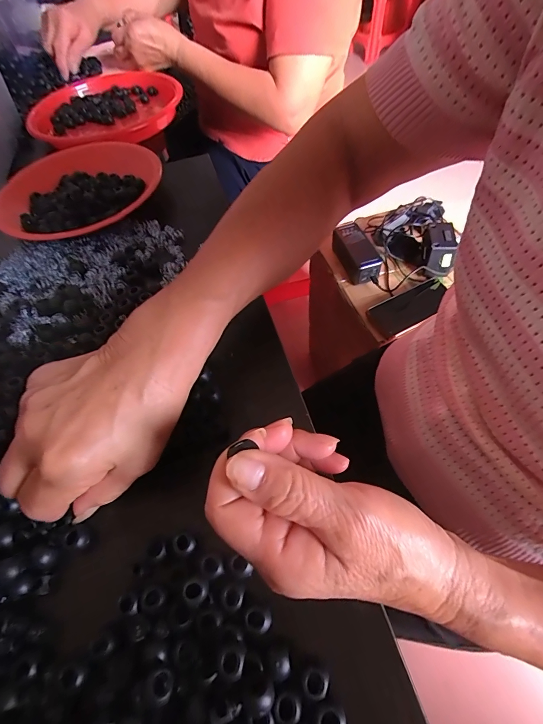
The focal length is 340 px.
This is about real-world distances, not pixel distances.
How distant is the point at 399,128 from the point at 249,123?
1.902 feet

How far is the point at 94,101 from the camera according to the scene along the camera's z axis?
575 mm

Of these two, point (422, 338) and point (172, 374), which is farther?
point (422, 338)

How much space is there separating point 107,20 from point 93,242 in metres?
0.64

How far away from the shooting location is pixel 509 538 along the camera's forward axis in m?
0.27

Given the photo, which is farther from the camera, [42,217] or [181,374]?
[42,217]

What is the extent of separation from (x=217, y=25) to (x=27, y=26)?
679 mm

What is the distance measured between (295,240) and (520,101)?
15.0 centimetres

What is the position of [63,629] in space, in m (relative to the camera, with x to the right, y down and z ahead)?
(-0.129, 0.165, 0.212)

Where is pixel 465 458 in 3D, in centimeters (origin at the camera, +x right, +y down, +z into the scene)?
(15.8, 7.8, 27.7)

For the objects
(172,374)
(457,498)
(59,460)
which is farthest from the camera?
(457,498)

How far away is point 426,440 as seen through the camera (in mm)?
299

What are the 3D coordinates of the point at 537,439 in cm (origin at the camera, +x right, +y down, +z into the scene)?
(17.8, 5.2, 22.7)

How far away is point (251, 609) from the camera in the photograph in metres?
0.18

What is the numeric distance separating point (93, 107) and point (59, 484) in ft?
2.13

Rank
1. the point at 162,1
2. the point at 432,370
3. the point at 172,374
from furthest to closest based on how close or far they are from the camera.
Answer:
1. the point at 162,1
2. the point at 432,370
3. the point at 172,374

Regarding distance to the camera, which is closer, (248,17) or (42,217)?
(42,217)

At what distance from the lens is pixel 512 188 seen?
0.21 m

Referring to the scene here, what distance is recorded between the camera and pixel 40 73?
25.61 inches

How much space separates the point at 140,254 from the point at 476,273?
1.005 ft

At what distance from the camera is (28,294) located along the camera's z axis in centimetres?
33.6

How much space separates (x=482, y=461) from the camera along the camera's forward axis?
0.880 ft

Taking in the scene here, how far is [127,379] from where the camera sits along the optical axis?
18.9 cm
